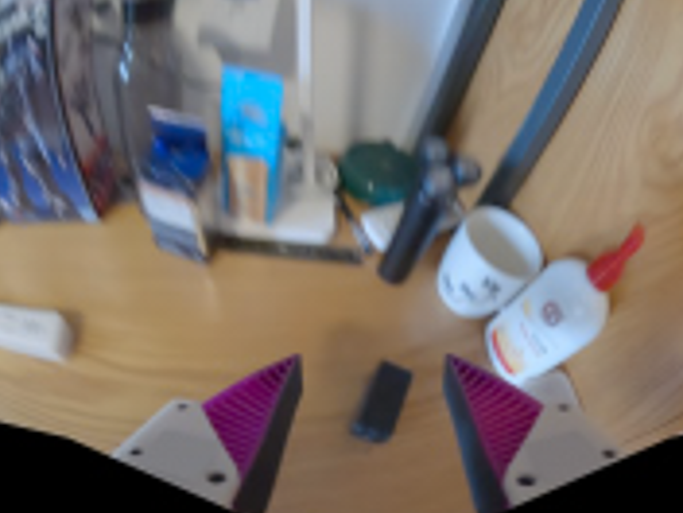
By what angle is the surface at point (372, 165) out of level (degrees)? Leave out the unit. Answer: 2
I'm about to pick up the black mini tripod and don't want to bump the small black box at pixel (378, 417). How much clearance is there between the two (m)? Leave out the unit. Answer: 0.105
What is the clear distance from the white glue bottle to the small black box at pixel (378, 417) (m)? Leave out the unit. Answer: 0.110
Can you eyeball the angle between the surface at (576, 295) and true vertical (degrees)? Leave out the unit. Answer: 9
